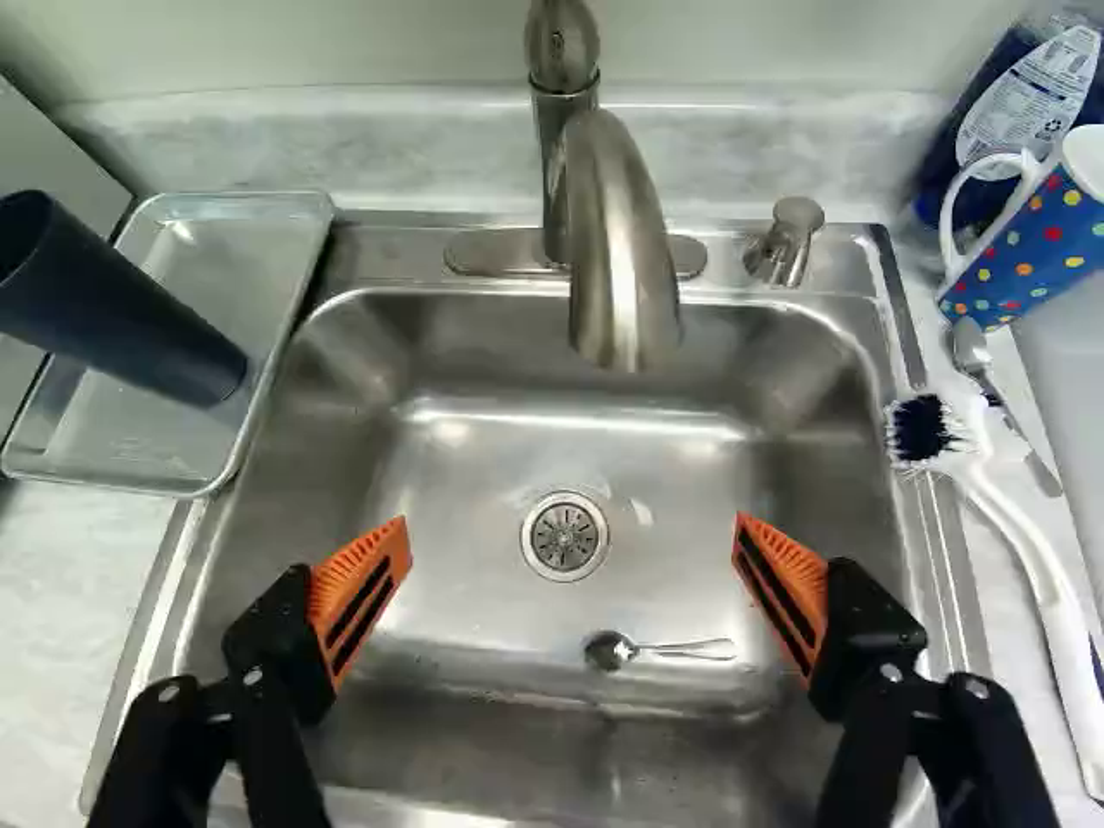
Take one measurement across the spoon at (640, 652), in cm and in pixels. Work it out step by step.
True span: about 17.1 cm
Endpoints: (585, 652), (735, 652)
Span in the image = 735 - 585 = 150 px
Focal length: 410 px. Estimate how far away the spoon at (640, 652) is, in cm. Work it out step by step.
Depth = focal length * true span / span in the image = 410 * 17.1 / 150 = 46.7 cm
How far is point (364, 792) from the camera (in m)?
0.277
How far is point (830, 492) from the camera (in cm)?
39.6
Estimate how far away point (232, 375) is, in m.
0.372
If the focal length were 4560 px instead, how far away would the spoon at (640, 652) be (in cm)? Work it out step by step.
Depth = focal length * true span / span in the image = 4560 * 17.1 / 150 = 519.8 cm
